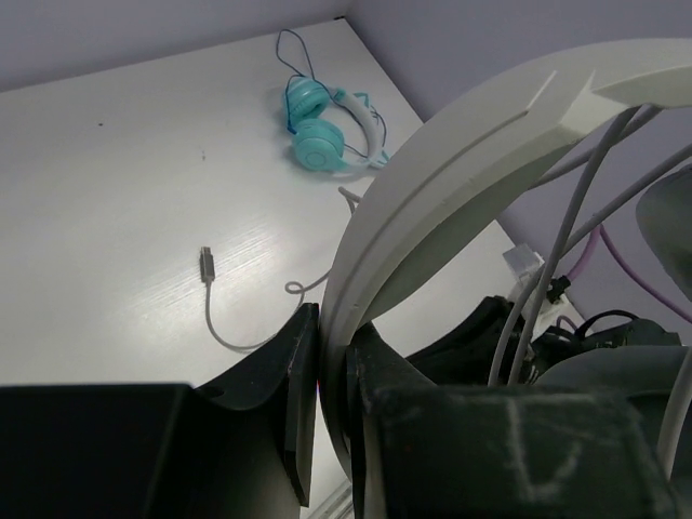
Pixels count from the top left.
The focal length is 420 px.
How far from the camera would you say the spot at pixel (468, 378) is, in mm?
392 mm
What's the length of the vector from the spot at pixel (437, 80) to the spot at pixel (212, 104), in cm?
43.6 cm
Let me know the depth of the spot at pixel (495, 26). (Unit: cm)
70.6 cm
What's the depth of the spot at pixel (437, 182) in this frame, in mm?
90 mm
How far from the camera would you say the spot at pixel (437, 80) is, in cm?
83.4 cm
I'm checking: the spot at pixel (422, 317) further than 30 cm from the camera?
Yes
